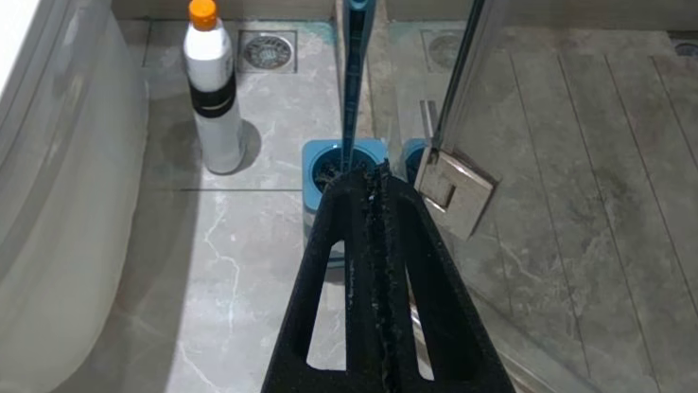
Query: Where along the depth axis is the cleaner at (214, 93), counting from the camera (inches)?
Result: 27.5 in
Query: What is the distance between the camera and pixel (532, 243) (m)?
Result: 0.505 m
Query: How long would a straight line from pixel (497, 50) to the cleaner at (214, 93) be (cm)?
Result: 39.5 cm
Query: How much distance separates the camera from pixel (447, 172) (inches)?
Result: 19.5 in
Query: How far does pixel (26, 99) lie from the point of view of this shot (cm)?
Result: 39.3 cm
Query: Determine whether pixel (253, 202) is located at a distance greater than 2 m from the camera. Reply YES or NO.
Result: NO
